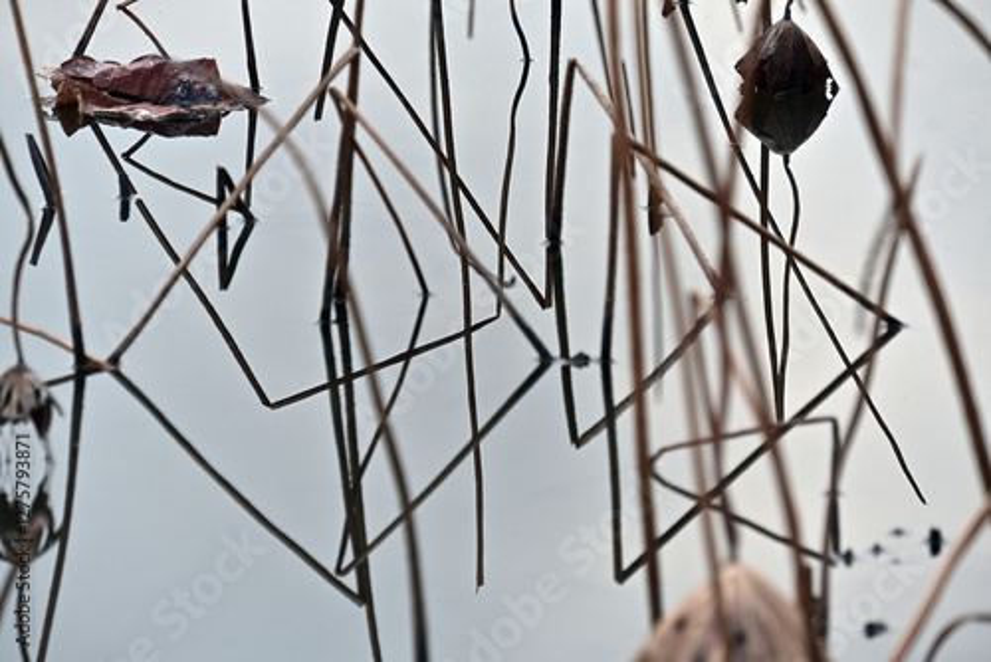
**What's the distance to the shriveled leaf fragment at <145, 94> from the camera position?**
6.5 feet.

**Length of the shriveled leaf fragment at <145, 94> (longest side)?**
0.6 feet.

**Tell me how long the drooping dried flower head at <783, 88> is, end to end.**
0.4 feet.

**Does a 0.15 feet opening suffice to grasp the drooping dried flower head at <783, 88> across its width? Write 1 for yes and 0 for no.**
0

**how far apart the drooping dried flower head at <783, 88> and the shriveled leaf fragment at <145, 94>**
1.7 feet.

